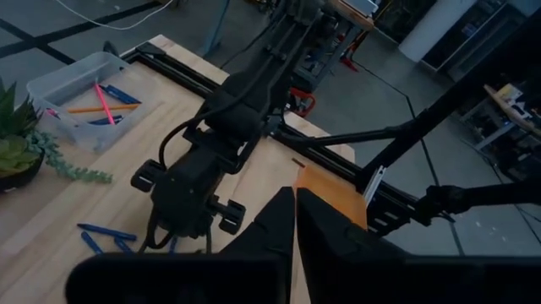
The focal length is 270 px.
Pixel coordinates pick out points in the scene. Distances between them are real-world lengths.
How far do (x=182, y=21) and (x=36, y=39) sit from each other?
4.573 ft

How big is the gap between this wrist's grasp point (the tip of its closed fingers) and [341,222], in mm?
36

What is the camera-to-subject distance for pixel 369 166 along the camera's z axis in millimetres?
800

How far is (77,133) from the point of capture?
1.559 ft

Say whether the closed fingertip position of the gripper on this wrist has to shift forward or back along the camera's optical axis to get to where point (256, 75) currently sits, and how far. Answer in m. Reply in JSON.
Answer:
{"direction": "forward", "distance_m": 0.249}

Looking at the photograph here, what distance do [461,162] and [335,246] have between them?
4.767 meters

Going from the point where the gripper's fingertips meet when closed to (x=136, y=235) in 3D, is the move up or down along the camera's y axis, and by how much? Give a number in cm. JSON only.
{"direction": "down", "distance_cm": 11.5}

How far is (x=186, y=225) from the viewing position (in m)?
0.333

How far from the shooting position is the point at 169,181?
0.993 feet

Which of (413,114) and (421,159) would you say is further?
(413,114)

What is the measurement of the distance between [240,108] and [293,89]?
211.3cm

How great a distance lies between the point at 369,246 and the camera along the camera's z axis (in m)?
0.062

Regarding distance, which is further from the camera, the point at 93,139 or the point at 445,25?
the point at 445,25

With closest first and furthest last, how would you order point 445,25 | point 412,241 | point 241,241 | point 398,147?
point 241,241 < point 398,147 < point 412,241 < point 445,25

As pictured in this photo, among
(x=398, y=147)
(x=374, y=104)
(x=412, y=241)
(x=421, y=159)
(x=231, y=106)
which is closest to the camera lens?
(x=231, y=106)

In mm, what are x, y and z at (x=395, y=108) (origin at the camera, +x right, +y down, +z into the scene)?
(1889, -707, 4189)

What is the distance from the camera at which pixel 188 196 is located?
30.5 centimetres

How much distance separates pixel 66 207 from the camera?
42.5cm

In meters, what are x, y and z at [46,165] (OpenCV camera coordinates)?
(-0.374, 0.018, 0.449)

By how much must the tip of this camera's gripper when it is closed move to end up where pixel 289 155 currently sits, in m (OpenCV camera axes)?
(0.039, -0.015, 0.674)

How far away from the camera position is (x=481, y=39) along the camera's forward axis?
213.53 inches

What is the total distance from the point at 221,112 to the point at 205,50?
2.513 metres

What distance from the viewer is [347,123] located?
3099mm

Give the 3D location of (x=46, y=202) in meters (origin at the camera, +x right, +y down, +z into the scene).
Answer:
(-0.346, 0.074, 0.416)

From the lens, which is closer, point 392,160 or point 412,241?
point 392,160

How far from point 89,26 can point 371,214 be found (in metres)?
2.447

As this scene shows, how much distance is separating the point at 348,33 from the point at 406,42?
4.359 m
